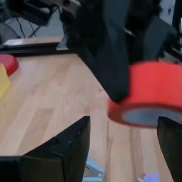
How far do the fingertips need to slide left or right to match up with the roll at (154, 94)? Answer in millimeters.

Right: 14 mm

